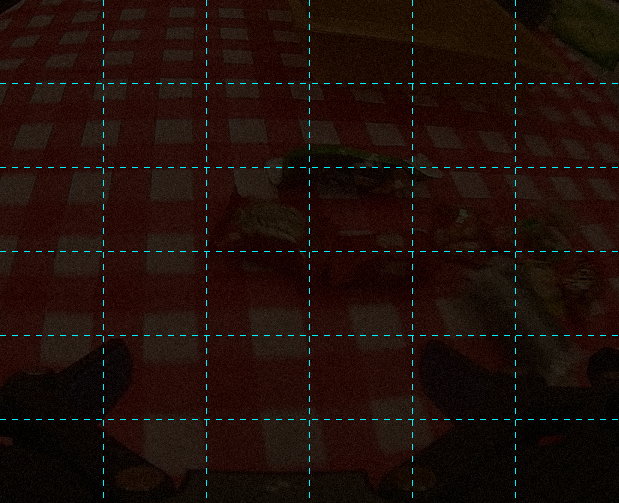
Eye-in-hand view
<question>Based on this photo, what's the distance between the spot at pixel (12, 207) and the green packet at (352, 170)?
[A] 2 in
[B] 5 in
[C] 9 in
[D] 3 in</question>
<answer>[C]</answer>
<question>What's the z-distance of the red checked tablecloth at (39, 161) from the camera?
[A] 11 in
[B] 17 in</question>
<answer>[A]</answer>
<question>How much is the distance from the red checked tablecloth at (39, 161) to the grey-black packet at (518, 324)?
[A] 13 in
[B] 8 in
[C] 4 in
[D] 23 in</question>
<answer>[A]</answer>
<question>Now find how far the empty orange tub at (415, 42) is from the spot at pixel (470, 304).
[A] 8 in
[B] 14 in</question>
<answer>[A]</answer>
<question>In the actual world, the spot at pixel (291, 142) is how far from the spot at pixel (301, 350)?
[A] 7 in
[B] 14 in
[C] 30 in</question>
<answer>[A]</answer>
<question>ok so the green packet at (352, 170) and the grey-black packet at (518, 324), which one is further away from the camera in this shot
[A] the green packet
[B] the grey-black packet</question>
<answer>[A]</answer>
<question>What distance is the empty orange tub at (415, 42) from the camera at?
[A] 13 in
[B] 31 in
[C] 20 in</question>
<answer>[A]</answer>
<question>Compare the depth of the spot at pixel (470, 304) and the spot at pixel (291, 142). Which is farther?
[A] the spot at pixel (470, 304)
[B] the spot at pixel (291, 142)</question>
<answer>[B]</answer>
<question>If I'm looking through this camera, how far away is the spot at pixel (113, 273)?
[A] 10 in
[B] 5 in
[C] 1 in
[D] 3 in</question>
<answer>[A]</answer>
